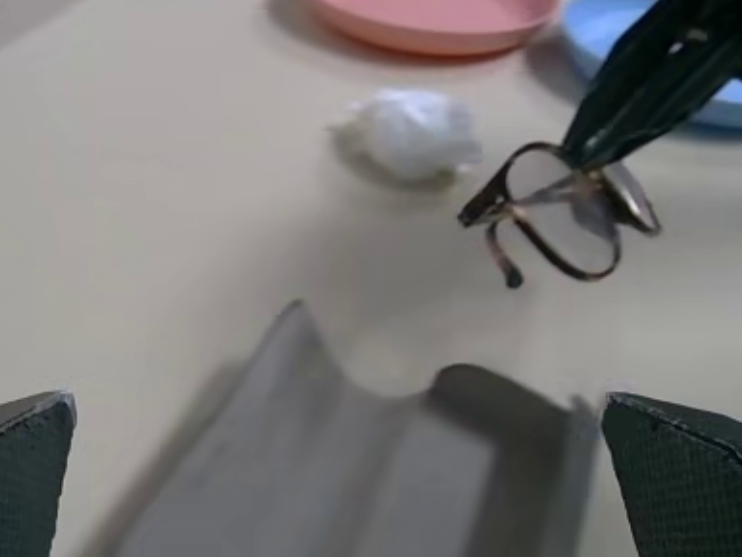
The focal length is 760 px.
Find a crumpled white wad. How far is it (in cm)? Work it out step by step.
Position in the image: (416, 135)
Endpoints: (407, 91), (407, 183)
Size in the image = 183 − 91 = 92 px
Physical size ≈ 4.9 cm
Depth = focal length × physical size ÷ size in the image = 760 × 4.9 ÷ 92 = 40.5 cm
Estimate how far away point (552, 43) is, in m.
0.522
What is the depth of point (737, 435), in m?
0.078
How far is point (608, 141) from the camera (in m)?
0.252
